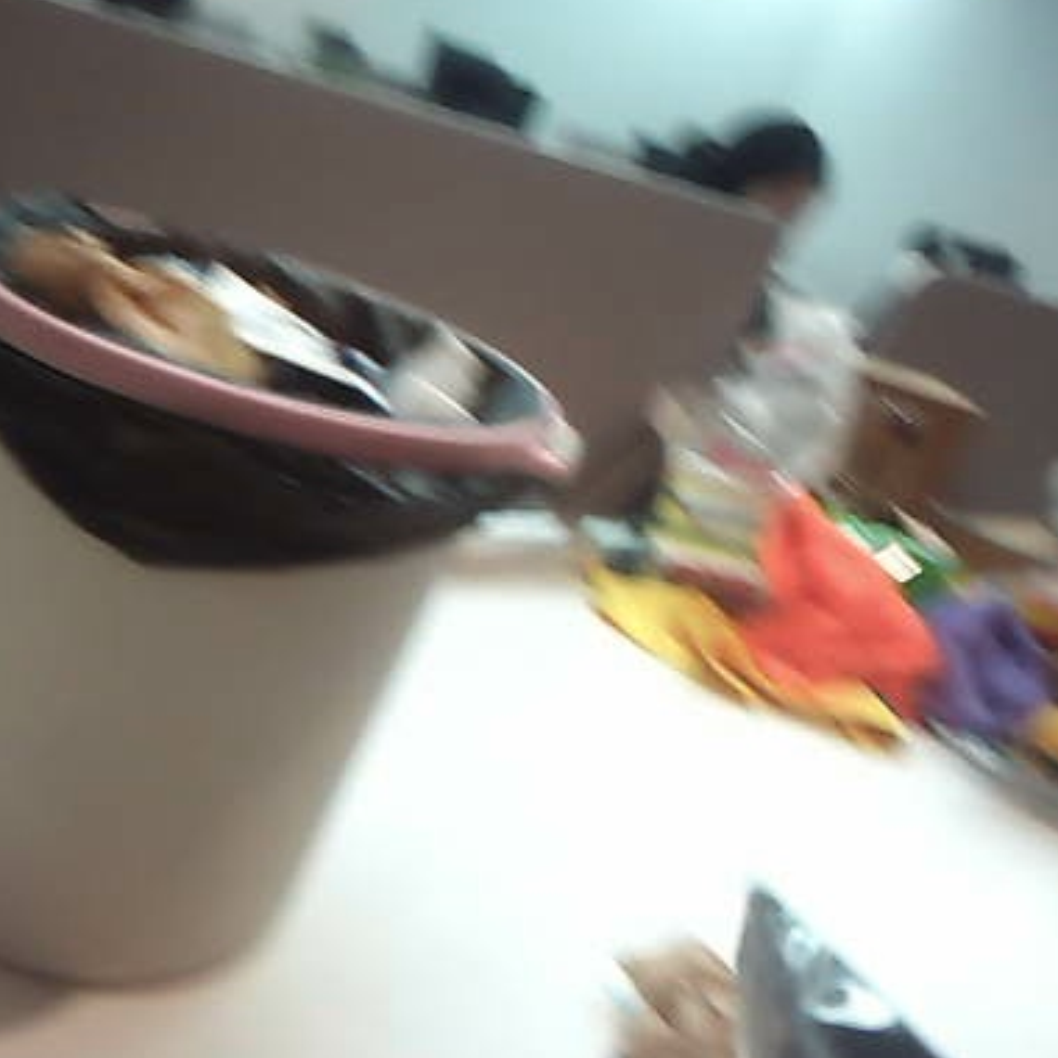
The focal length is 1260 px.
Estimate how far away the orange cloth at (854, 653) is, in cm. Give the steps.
Real span ≈ 17.7 cm
Opposite edges: (760, 558), (915, 714)
Apparent span = sqrt((915 - 760)^2 + (714 - 558)^2) = 220 px
Depth = focal length * real span / apparent span = 1260 * 17.7 / 220 = 101.4 cm
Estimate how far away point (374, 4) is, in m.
3.87
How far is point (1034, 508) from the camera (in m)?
1.51
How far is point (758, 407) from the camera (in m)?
1.13
